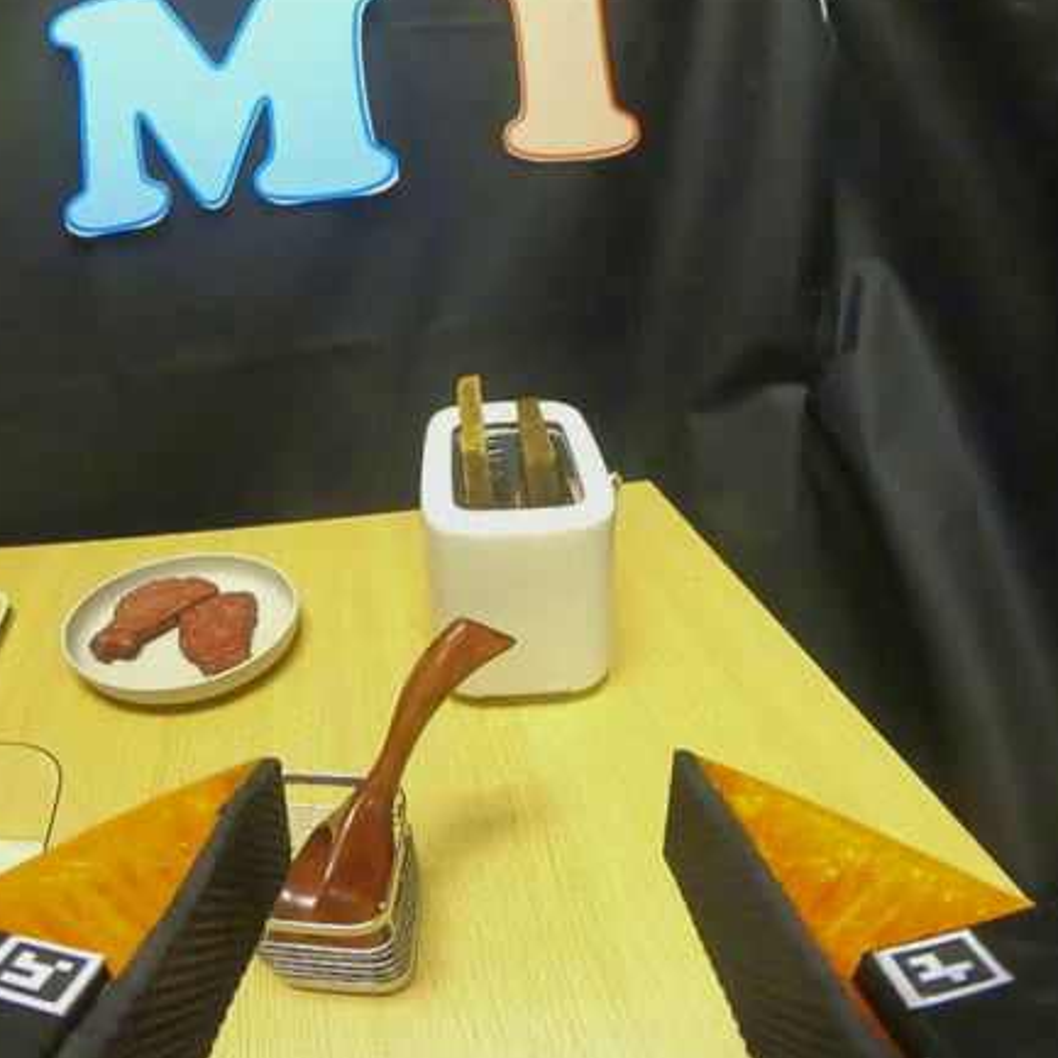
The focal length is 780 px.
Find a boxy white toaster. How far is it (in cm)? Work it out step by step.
Location: (521, 553)
Edges: (426, 539), (614, 539)
Size in the image = 614 − 426 = 188 px
Real size ≈ 11.4 cm
Distance from the camera = focal length × real size / size in the image = 780 × 11.4 / 188 = 47.3 cm
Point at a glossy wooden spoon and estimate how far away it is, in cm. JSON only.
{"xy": [394, 773], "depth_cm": 31.6}
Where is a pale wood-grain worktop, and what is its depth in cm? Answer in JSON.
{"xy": [521, 1044], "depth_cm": 25.6}
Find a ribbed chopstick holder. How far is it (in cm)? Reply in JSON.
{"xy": [340, 954], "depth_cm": 26.9}
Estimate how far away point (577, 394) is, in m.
0.910
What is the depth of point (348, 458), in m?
0.862
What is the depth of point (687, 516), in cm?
95.3
